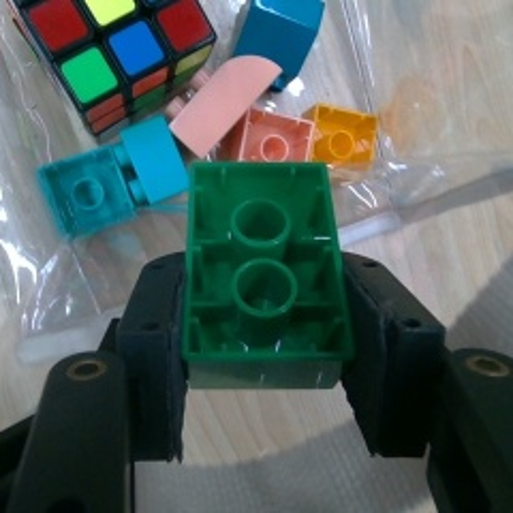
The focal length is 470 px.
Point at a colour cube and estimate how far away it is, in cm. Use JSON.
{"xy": [114, 48], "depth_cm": 15.5}
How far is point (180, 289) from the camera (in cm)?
8.5
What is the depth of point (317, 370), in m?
0.084
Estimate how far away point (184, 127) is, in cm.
18.4
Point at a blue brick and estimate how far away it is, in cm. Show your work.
Position in the image: (278, 35)
Endpoints: (239, 26), (308, 49)
Size in pixels = √((308 − 239)² + (49 − 26)²) = 73 px
Physical size ≈ 3.1 cm
Depth = focal length × physical size ÷ size in pixels = 470 × 3.1 ÷ 73 = 20.0 cm
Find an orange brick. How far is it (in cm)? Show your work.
Position in the image: (345, 133)
Endpoints: (314, 132), (375, 142)
Size in pixels = √((375 − 314)² + (142 − 132)²) = 62 px
Physical size ≈ 3.0 cm
Depth = focal length × physical size ÷ size in pixels = 470 × 3.0 ÷ 62 = 22.7 cm
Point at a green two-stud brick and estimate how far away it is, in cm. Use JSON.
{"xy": [261, 276], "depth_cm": 9.1}
